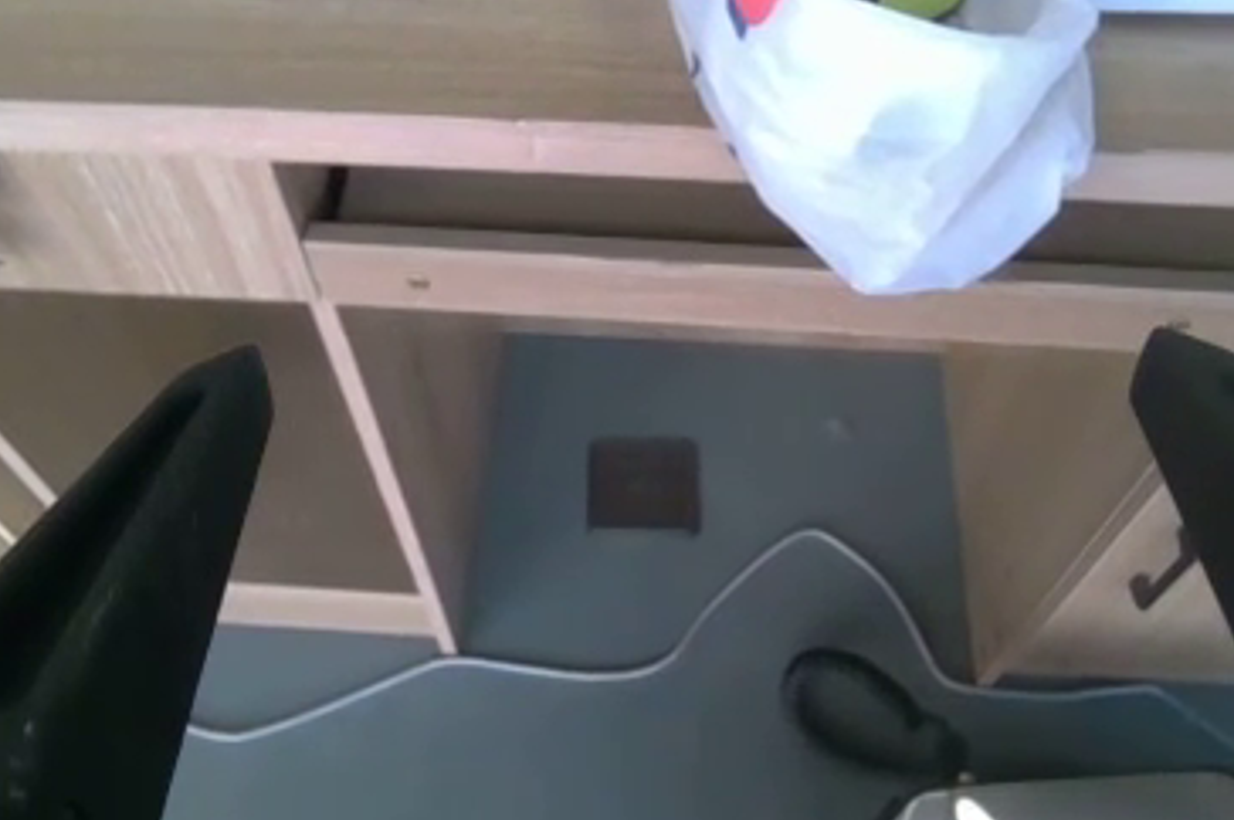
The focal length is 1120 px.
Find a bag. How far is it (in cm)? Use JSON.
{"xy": [906, 127], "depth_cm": 35.7}
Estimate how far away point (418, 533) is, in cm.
86.4
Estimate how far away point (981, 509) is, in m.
1.046
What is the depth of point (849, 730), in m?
1.022
